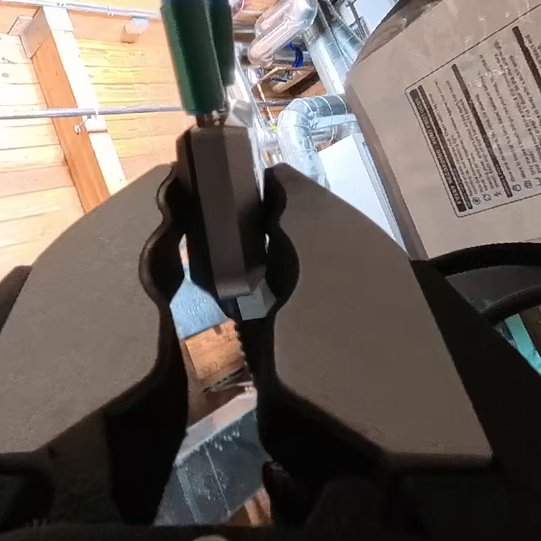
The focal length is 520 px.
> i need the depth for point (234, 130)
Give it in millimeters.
~111 millimeters
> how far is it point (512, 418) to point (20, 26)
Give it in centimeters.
~330.5 centimeters
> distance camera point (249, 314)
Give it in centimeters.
~13.6 centimeters
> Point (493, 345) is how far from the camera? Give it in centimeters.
~8.3 centimeters
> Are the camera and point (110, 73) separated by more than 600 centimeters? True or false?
False
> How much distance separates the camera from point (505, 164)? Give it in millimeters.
~428 millimeters
